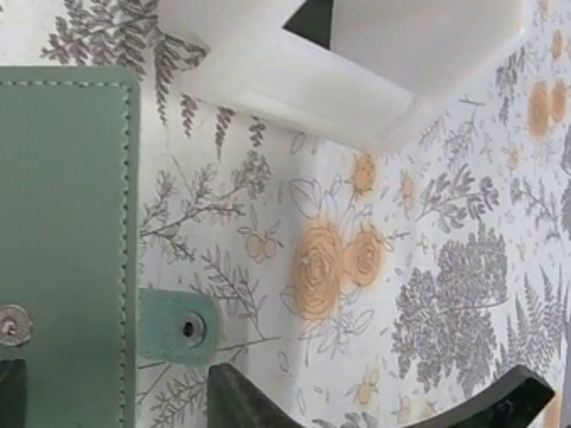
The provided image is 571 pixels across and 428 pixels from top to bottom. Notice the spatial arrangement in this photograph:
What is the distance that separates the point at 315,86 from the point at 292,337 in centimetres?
11.6

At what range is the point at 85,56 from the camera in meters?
0.217

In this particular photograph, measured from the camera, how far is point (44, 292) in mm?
147

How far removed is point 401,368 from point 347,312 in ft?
0.218

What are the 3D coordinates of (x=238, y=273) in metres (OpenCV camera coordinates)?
(-0.019, 0.023, 0.281)

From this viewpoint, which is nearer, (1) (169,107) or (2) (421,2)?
(1) (169,107)

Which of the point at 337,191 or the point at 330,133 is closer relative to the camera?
the point at 330,133

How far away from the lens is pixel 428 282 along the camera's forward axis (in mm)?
417

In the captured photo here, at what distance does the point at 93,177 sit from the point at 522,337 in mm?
451

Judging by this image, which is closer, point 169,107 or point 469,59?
point 169,107

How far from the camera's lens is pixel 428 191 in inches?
16.21

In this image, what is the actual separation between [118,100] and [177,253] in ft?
0.348

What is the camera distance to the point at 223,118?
27.1 cm

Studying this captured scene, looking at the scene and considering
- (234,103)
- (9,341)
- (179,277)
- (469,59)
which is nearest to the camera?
(9,341)

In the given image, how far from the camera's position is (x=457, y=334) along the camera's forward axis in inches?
17.76

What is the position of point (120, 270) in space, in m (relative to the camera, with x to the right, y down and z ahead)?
(-0.035, 0.012, 0.151)

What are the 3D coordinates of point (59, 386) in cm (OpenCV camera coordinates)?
(-4.8, 3.6, 14.6)

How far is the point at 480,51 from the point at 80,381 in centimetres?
19.7

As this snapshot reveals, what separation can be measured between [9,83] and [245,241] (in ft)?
0.479

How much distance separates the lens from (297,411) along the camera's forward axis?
0.318 metres

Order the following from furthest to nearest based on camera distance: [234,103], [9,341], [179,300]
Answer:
[234,103], [179,300], [9,341]

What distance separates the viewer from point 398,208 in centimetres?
38.4

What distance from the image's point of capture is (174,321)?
7.94 inches
